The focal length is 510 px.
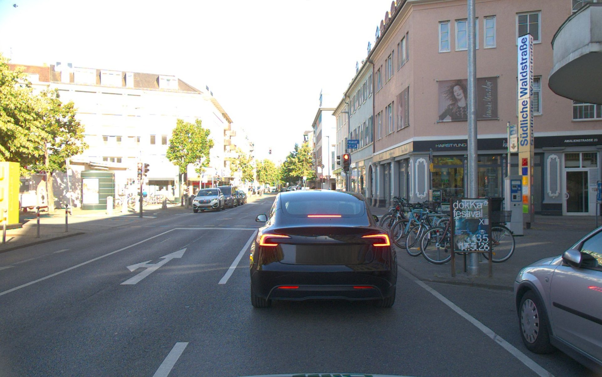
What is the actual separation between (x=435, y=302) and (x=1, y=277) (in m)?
7.68

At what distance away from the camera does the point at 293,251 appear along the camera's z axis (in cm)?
575

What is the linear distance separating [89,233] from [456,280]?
15497 mm

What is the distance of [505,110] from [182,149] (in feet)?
89.5

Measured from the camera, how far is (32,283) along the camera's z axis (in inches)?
331

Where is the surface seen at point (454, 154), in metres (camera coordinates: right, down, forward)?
(7.91, -1.57, 26.99)

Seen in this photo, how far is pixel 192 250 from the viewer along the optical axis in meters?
12.3

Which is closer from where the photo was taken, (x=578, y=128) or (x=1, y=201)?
(x=1, y=201)

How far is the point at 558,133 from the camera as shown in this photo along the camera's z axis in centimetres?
2510

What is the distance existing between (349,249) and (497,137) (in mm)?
22519

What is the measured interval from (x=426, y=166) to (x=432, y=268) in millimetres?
18235

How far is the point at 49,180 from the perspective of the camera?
39.1 m

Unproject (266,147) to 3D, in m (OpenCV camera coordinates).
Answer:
(-5.04, -4.65, 64.61)

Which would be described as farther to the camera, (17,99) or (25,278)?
(17,99)

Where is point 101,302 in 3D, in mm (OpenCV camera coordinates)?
(-2734, 1492, 6769)

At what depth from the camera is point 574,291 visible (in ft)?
13.5

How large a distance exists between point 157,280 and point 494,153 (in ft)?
72.0

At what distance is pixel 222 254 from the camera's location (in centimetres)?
1161

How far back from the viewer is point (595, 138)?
2451cm

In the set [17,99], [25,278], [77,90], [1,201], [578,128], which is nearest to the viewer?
[25,278]

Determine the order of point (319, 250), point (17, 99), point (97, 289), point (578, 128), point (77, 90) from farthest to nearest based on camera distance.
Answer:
point (77, 90)
point (578, 128)
point (17, 99)
point (97, 289)
point (319, 250)

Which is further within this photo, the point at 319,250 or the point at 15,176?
the point at 15,176

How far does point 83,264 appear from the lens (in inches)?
414
